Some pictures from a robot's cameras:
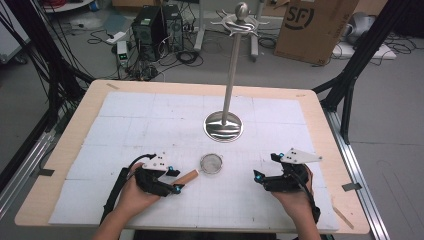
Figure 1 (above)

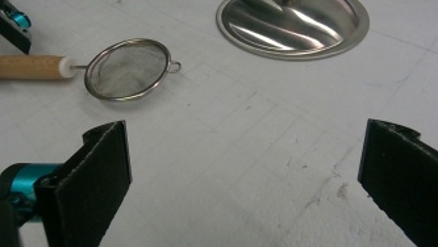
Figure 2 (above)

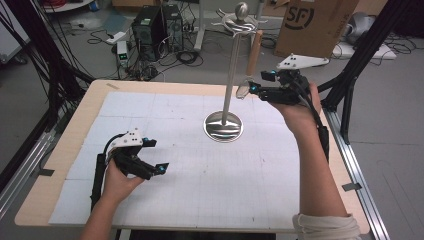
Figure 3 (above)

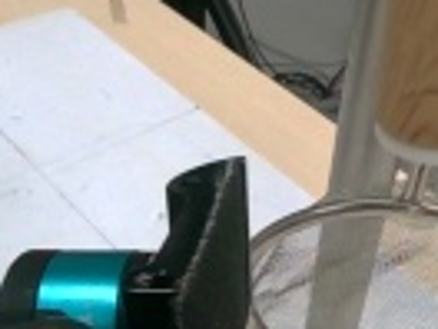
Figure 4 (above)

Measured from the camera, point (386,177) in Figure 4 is 18 cm away.
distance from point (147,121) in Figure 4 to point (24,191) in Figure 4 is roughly 11 cm
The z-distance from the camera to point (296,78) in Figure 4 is 175 cm.
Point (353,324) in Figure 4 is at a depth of 16 cm.
